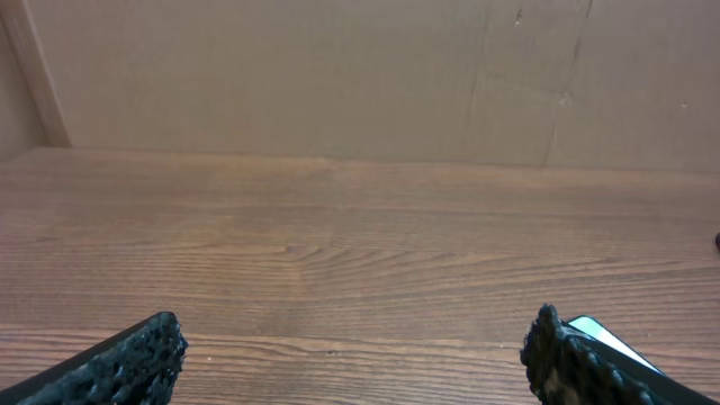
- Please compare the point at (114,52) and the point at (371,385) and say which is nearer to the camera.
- The point at (371,385)
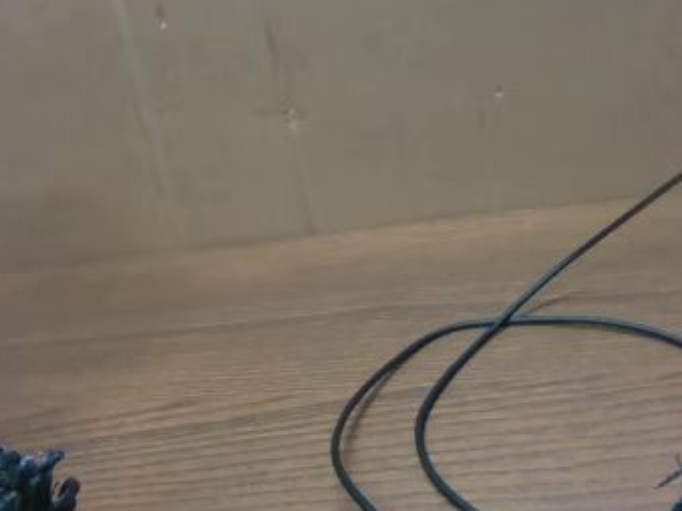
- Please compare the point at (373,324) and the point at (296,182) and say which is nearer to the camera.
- The point at (373,324)
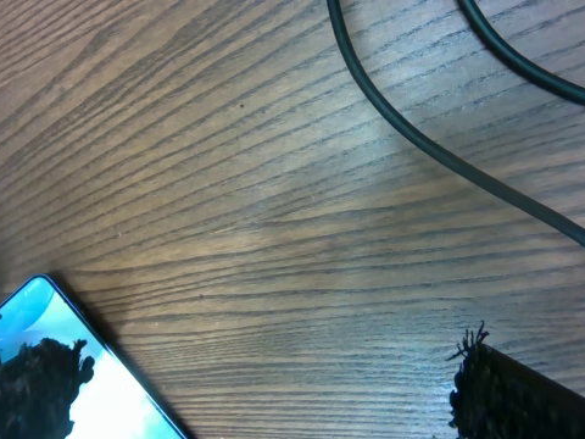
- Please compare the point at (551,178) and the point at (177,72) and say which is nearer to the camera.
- The point at (551,178)
